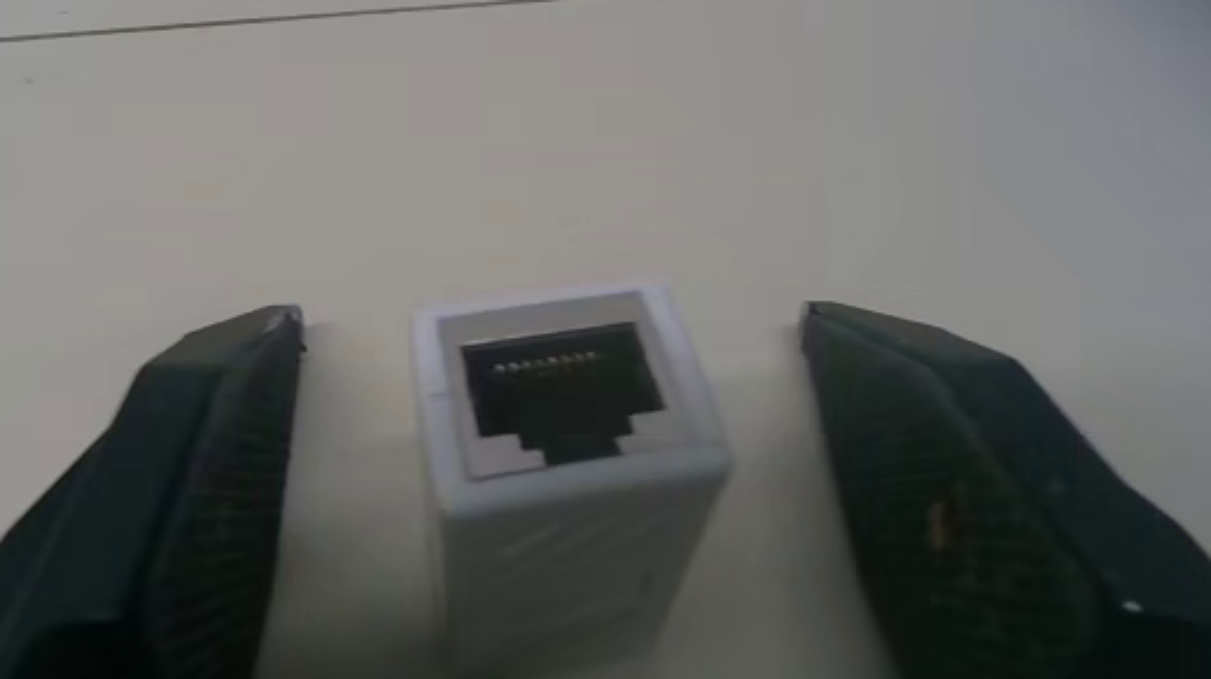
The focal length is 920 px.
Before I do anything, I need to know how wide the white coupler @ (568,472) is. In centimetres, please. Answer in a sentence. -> Width-wise, the white coupler @ (568,472) comes in at 2.2 cm.
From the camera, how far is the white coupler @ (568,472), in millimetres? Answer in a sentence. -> Along the camera's viewing axis, the white coupler @ (568,472) is 69 mm out.
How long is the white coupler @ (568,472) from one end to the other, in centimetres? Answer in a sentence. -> The longest visible dimension of the white coupler @ (568,472) is 3.4 cm.
